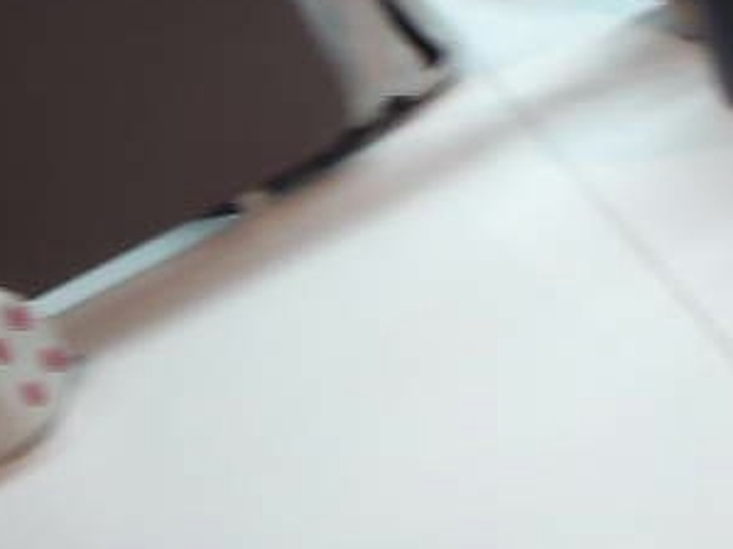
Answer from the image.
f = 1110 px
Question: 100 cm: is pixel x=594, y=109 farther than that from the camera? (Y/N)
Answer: N.

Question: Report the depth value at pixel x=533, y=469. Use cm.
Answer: 44.8 cm from the camera.

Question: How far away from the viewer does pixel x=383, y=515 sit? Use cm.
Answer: That's 47.1 cm.

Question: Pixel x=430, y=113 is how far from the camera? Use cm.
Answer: 84.3 cm from the camera.

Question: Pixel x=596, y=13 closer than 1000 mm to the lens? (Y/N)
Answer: Y.

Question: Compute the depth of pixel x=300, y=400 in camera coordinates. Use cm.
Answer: 58.2 cm or so.

